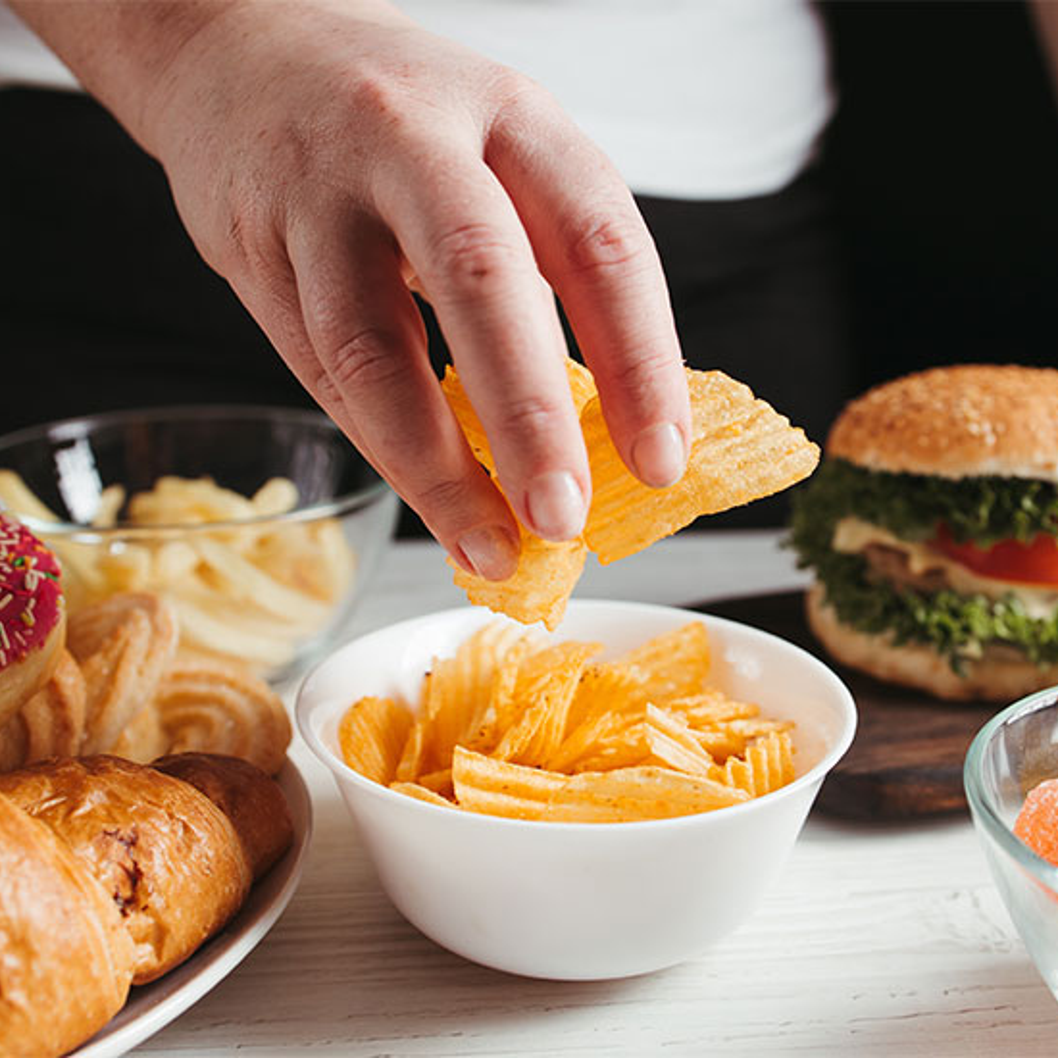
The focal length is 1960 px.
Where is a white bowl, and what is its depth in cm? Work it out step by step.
Pixel: (581, 864)
Edge pixels: (354, 818), (812, 803)
Size in pixels = √((812 - 354)² + (818 - 803)²) = 458 px
Physical size ≈ 9.5 cm
Depth = focal length · physical size / size in pixels = 1960 · 9.5 / 458 = 40.7 cm
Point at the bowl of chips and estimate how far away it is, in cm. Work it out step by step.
Pixel: (578, 778)
Edge pixels: (316, 755), (820, 781)
Size in pixels = √((820 - 316)² + (781 - 755)²) = 505 px
Physical size ≈ 10.8 cm
Depth = focal length · physical size / size in pixels = 1960 · 10.8 / 505 = 41.9 cm
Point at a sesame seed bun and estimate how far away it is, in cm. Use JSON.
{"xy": [1024, 429], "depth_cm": 57.2}
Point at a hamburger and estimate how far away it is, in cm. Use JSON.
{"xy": [999, 528], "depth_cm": 58.0}
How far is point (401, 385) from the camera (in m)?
0.387
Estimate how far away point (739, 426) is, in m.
0.409
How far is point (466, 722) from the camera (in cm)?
44.4
